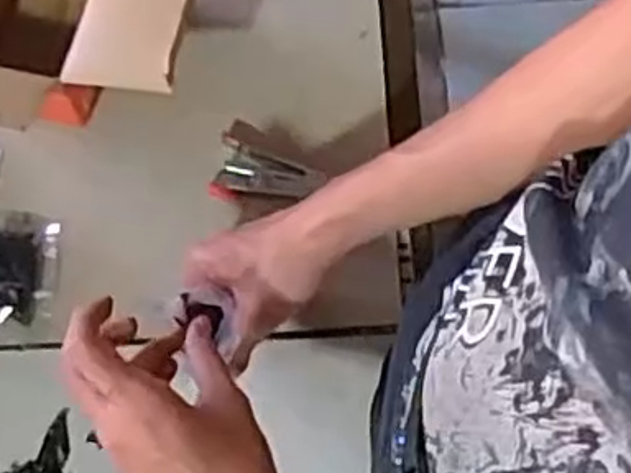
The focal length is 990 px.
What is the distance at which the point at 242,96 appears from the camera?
27.59 inches

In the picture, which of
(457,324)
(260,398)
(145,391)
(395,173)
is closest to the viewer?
(457,324)

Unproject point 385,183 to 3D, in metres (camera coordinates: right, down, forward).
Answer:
(0.036, -0.028, 0.514)

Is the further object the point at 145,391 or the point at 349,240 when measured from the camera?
the point at 349,240

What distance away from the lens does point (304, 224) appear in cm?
54.0

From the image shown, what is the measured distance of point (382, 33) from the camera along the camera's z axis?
71.8cm

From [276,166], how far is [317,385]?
15.2cm

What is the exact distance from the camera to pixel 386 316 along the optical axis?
0.668 meters

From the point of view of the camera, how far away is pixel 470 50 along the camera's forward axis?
1.564 metres

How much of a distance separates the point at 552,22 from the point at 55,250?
1.111m

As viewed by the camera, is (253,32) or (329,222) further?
(253,32)

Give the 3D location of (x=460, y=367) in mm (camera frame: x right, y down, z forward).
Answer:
(55, 50, 376)

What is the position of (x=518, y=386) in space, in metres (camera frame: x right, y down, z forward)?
(0.070, 0.052, 0.341)

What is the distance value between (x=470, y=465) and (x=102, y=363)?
176 millimetres

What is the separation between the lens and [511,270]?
0.376 metres

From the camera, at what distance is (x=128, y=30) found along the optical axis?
2.045 ft

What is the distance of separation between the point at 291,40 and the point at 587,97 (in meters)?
0.311

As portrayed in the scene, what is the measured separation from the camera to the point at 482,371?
361 millimetres

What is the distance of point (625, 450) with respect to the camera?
29.9 centimetres

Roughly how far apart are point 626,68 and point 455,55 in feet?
3.771

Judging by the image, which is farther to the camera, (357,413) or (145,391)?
(357,413)

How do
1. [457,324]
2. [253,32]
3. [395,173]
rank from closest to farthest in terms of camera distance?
[457,324]
[395,173]
[253,32]

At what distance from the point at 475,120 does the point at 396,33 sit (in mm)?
260
